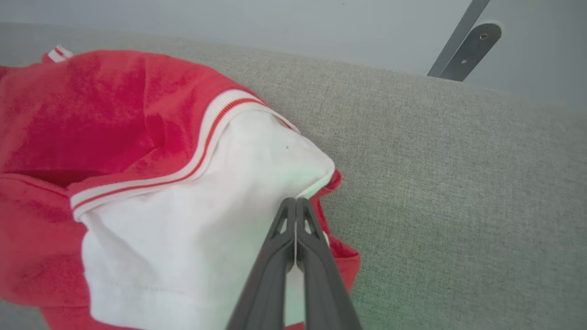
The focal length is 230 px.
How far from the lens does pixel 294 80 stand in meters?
0.189

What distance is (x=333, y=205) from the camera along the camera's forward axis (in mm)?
142

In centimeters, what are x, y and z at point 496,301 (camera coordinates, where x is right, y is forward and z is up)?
(11.1, 11.7, -7.5)

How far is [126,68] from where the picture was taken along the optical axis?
140 millimetres

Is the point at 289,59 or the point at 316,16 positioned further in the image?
the point at 316,16

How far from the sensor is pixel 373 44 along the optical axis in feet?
1.181

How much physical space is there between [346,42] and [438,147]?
0.928 feet

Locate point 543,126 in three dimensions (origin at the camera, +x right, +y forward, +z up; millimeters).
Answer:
(183, 157, 27)

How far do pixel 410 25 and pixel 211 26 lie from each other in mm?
317

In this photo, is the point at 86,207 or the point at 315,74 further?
the point at 315,74

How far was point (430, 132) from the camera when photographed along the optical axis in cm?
16.0

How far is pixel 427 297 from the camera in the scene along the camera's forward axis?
0.395 feet

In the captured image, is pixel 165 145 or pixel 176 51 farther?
pixel 176 51

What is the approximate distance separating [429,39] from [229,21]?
0.310m

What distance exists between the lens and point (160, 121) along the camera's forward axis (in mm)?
148

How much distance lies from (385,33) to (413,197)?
301 millimetres

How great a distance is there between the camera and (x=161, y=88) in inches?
5.74
